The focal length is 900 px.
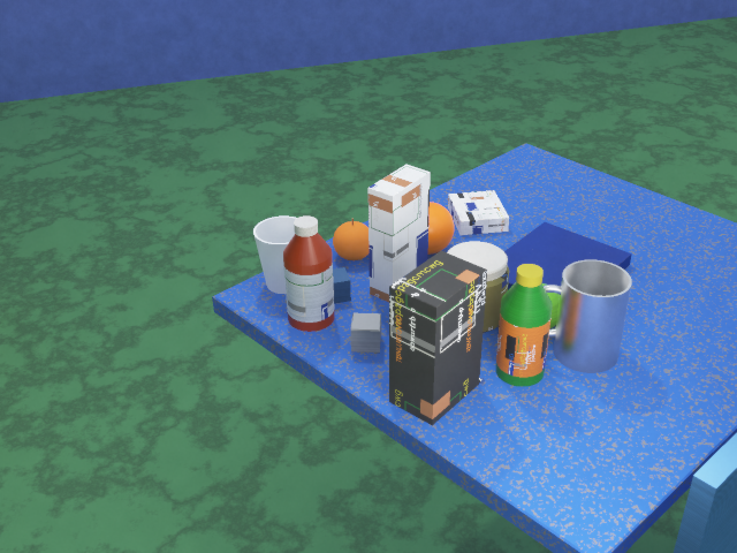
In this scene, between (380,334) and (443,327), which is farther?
(380,334)

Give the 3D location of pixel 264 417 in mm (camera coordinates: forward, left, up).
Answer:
(1998, 231, -313)

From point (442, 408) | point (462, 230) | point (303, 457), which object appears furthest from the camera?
point (303, 457)

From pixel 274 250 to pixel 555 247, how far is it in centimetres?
41.4

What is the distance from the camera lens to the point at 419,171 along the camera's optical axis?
1.204 metres

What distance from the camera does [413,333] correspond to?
3.237 feet

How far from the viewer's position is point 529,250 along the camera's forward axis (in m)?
1.313

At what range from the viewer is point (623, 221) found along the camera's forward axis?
1.419 meters

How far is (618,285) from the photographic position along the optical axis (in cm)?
111.0

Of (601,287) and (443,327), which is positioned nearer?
(443,327)

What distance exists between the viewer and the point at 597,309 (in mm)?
1059

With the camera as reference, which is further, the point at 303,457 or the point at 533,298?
the point at 303,457

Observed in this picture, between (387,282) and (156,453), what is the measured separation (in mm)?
909

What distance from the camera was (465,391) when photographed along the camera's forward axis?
42.27 inches

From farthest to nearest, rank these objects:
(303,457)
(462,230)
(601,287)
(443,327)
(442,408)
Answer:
1. (303,457)
2. (462,230)
3. (601,287)
4. (442,408)
5. (443,327)

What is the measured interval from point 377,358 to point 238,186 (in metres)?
1.868

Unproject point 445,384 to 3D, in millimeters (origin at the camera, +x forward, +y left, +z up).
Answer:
(1024, -87, -122)

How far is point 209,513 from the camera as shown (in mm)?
1770

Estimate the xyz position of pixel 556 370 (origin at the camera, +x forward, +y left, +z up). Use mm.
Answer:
(1118, -233, -116)

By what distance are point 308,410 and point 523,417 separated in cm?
102.6

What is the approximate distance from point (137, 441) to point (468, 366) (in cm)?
110.5

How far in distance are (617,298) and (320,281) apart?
0.367 meters

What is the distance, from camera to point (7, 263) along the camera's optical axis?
254.4cm
